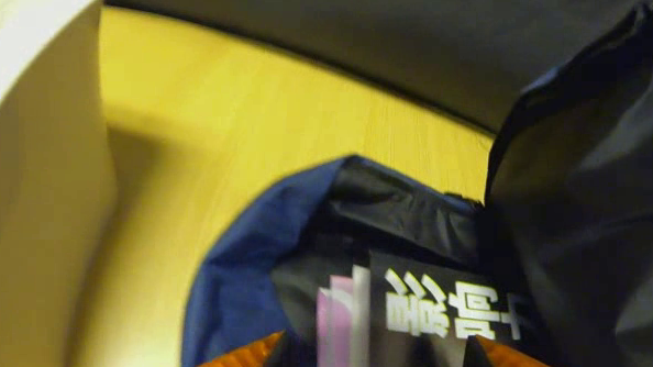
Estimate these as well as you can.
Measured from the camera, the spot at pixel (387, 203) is 24.7 cm away.
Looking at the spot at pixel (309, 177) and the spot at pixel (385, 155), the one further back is the spot at pixel (385, 155).
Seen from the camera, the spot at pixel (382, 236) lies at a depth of 24.7 cm.
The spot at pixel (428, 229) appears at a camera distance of 25.0 cm.
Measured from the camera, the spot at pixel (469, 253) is 24.9 cm away.
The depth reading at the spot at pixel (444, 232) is 25.2 cm.
